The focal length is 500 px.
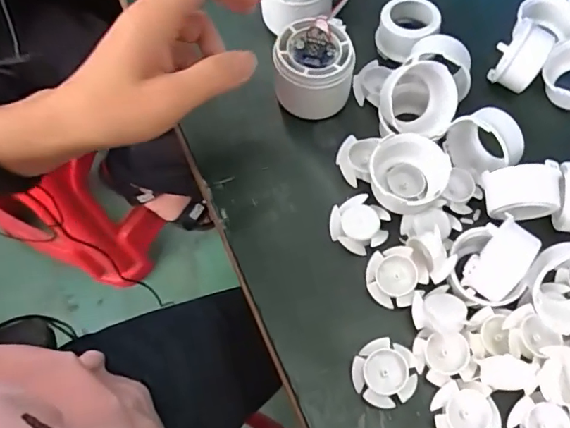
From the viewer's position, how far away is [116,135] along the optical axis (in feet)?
0.970

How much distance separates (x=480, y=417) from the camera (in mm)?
296

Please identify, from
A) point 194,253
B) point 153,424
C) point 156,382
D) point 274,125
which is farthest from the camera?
point 194,253

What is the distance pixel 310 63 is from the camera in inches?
14.33

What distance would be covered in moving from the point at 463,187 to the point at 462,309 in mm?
103

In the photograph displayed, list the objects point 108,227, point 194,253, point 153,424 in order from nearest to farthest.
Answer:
1. point 153,424
2. point 108,227
3. point 194,253

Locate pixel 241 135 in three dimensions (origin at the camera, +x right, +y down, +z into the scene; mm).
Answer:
(-31, -60, 398)

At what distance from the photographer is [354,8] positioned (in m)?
0.453

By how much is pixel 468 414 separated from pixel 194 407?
0.303 m

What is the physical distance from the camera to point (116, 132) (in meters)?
0.293

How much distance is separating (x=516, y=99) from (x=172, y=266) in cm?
90.9

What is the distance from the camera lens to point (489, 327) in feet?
1.054

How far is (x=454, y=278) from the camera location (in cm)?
31.7

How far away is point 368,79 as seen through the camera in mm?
404

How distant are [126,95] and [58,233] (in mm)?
751

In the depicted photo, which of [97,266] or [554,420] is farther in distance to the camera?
[97,266]

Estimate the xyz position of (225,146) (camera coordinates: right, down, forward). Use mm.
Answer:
(-44, -52, 405)

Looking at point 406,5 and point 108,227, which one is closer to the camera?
point 406,5

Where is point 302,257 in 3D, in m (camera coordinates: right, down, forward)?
(0.019, 0.040, 0.463)

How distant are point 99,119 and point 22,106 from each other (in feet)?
0.152

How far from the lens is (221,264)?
1187 millimetres

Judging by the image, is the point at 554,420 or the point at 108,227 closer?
the point at 554,420

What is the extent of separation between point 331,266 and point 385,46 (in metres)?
0.193
